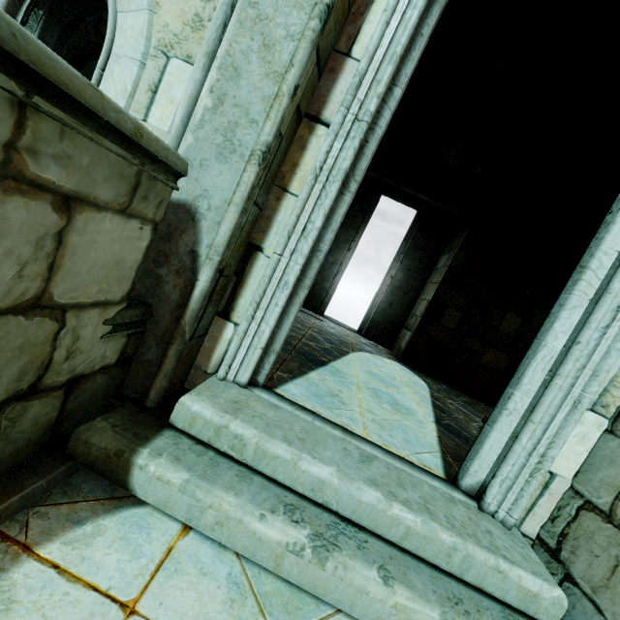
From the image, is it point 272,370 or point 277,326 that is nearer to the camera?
point 277,326

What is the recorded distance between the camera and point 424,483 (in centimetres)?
205

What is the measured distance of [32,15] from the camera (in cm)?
223

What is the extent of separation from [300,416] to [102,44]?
4.55 metres

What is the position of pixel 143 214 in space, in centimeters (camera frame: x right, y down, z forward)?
(-74, -43, 139)

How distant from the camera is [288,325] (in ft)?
7.30

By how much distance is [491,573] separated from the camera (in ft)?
5.30

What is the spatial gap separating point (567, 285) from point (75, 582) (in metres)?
3.01

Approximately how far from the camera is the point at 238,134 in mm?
1699

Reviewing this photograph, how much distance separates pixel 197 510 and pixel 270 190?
6.07 feet

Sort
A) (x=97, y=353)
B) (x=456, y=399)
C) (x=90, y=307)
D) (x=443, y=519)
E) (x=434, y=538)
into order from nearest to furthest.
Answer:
(x=90, y=307), (x=97, y=353), (x=434, y=538), (x=443, y=519), (x=456, y=399)

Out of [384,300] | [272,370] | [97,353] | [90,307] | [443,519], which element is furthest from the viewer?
[384,300]

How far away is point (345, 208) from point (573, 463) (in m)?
2.23

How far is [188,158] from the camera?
5.70 feet

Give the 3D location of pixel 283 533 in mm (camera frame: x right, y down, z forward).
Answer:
(-123, 1034, 1436)

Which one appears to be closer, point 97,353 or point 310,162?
point 97,353

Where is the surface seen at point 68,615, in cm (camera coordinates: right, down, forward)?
(-81, 102, 103)

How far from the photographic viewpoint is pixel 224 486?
5.01ft

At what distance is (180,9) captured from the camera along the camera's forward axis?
80.4 inches

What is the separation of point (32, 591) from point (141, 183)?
1.51 metres

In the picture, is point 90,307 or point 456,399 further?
point 456,399

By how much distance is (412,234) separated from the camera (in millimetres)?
8367

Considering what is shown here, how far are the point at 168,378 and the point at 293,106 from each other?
68.6 inches
